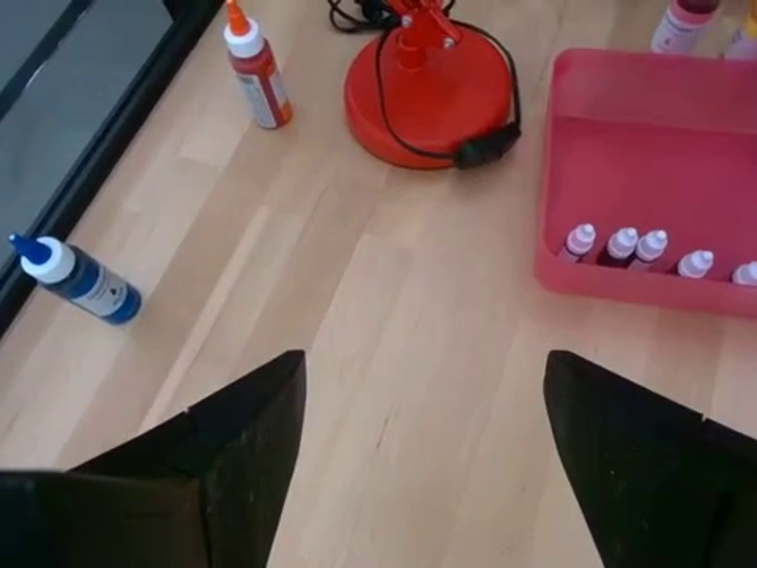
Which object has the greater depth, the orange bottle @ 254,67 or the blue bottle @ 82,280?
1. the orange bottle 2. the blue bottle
1.
